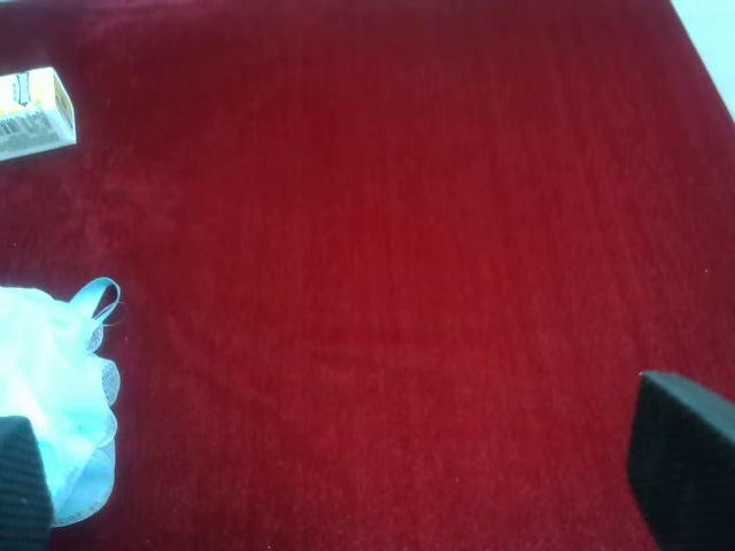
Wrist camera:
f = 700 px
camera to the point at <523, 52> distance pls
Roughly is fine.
21 inches
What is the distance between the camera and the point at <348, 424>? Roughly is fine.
15 inches
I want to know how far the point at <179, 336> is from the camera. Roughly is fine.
16 inches
